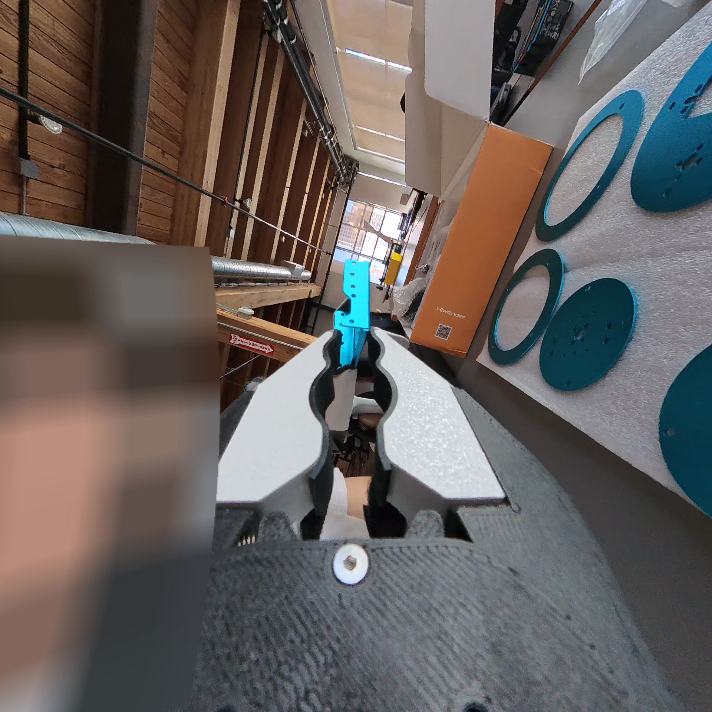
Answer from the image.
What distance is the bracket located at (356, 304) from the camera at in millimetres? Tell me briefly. Close to 135 mm.
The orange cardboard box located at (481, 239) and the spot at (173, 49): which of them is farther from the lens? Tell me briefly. The more distant is the spot at (173, 49).
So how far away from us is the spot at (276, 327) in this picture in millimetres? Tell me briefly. Approximately 3032 mm.
